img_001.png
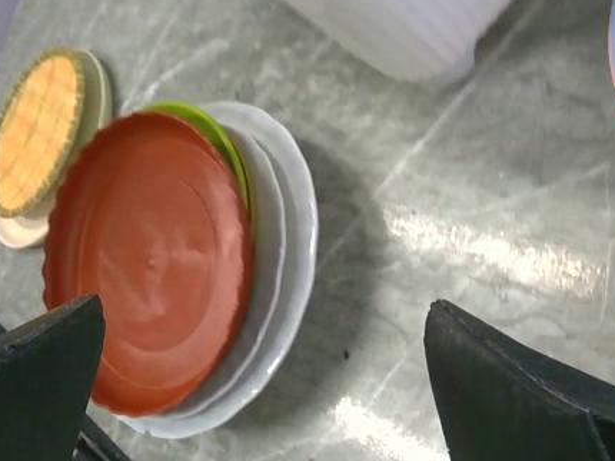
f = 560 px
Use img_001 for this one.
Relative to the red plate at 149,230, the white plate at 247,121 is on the right in the image.
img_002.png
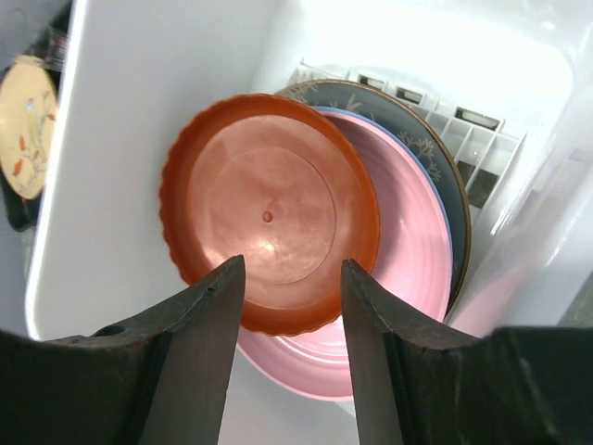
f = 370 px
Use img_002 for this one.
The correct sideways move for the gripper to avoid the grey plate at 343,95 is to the left.
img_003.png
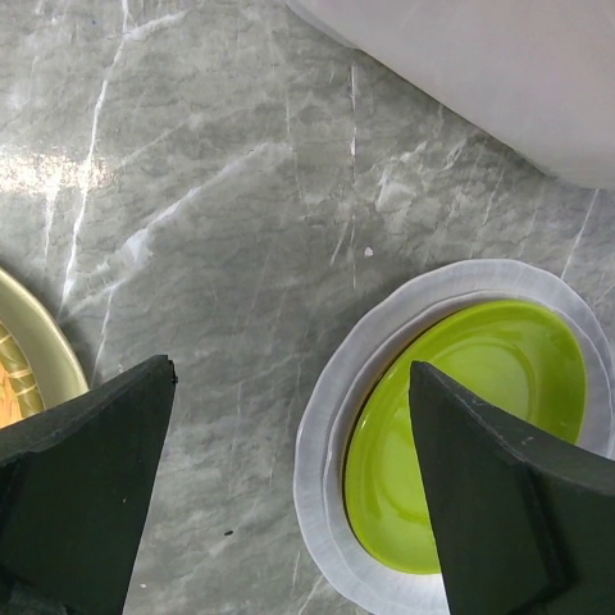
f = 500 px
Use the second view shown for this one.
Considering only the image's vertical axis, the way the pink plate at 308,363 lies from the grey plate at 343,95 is down.
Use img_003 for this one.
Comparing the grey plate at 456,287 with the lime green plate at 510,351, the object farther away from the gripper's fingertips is the lime green plate.
